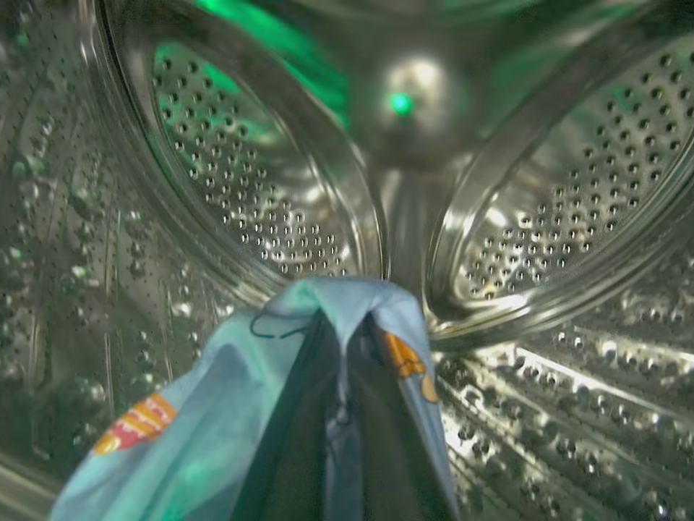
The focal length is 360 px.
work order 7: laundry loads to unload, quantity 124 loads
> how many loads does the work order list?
124 loads
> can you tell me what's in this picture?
a dark two-fingered gripper is pinching a light blue cloth with orange and yellow patterns inside a shiny perforated metal drum.
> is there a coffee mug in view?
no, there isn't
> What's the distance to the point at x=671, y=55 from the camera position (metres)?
0.230
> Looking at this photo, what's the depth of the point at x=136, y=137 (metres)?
0.314
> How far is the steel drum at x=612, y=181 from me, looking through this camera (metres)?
0.294
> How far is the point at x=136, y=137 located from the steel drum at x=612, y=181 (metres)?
0.422
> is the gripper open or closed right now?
closed on the fabric
